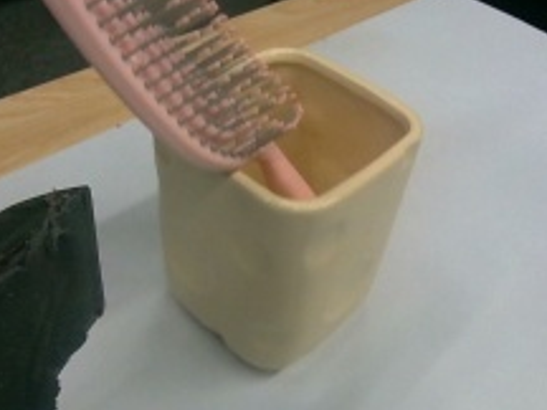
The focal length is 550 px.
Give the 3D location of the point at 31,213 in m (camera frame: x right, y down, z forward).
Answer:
(-0.032, 0.001, 0.077)

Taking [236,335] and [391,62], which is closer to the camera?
[236,335]

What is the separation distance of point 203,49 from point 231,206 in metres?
0.056

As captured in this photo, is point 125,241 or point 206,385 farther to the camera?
point 125,241

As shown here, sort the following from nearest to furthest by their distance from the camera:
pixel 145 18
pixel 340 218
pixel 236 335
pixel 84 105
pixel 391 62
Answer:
pixel 145 18 → pixel 340 218 → pixel 236 335 → pixel 84 105 → pixel 391 62

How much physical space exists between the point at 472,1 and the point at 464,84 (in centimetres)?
16.6

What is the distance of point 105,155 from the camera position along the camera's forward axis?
1.123 feet

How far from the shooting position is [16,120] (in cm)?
38.7

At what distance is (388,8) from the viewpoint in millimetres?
564

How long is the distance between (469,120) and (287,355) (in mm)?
252

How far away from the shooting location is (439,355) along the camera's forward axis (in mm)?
264

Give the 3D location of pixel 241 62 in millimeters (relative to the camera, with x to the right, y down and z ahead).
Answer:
(-9, -42, 161)

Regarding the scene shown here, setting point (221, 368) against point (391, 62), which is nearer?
point (221, 368)

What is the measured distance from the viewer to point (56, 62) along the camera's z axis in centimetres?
148.1

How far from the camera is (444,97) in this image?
1.381ft

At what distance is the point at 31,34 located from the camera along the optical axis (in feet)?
5.110

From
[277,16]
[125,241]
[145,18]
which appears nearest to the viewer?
[145,18]

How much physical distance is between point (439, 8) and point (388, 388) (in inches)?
16.10

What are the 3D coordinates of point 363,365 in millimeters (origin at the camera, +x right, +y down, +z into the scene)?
(43, 75, 257)

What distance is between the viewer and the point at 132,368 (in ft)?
0.818

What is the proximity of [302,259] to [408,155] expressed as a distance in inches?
2.22

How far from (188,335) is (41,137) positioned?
19.3cm

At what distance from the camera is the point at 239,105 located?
164 mm
